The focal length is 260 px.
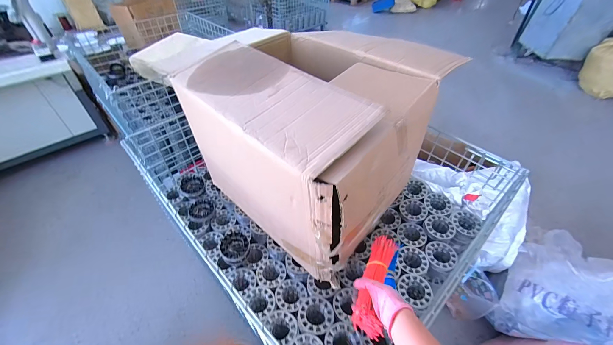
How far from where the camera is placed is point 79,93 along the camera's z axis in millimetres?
1815

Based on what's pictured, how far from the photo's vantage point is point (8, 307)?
124.9 centimetres

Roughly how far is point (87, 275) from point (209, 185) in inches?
39.94

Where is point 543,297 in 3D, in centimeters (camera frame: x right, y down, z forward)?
(89.2, 46.9, 99.4)

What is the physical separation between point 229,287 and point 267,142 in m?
0.298

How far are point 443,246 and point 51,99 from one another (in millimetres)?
2447

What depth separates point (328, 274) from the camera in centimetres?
68.1

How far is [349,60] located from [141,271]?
149.3cm

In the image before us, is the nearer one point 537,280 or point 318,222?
point 318,222

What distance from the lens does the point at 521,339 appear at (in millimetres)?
1010

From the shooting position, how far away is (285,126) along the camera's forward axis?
1.713 feet

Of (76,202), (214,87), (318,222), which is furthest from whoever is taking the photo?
(76,202)

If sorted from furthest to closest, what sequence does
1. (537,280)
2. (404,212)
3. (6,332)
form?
1. (6,332)
2. (537,280)
3. (404,212)

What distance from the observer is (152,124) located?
1.335 m

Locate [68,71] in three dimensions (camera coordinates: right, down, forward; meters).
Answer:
(-1.473, -0.622, 1.634)

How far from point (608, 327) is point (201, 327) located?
4.996ft

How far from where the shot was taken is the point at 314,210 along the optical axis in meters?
0.485

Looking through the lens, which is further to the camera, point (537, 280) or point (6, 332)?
point (6, 332)

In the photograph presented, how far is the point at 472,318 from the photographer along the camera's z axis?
1.146m

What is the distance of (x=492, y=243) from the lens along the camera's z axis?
1122 mm

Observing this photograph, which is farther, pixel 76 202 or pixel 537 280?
pixel 76 202

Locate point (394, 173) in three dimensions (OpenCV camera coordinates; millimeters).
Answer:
(200, 2, 605)

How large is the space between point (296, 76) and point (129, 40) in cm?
206.2
